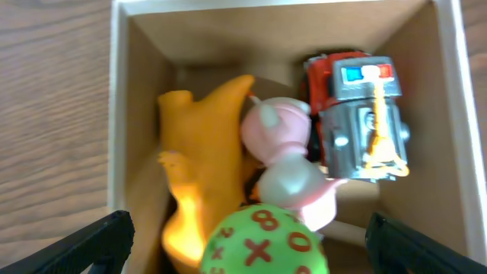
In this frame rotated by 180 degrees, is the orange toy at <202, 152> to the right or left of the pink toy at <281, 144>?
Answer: right
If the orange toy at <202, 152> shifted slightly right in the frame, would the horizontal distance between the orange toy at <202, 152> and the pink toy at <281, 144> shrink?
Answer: yes
